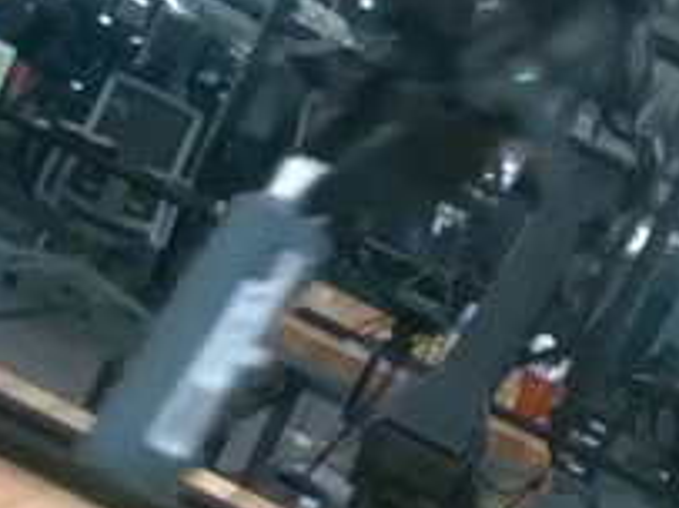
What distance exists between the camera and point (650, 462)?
2313 millimetres

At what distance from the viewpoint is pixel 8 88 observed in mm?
4413

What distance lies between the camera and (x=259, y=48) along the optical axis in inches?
177.19

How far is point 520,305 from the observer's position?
79.2 cm

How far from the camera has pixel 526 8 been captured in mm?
542

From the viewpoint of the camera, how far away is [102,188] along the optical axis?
14.751 ft

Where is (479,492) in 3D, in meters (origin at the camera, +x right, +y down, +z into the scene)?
(0.101, 0.170, 0.755)

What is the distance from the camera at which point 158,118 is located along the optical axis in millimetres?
4500

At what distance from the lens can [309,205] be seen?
0.504 meters

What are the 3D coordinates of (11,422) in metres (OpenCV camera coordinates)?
(-0.235, 0.125, 0.825)

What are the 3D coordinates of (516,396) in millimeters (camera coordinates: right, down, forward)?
(373, 297, 2227)

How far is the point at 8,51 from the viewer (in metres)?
4.329
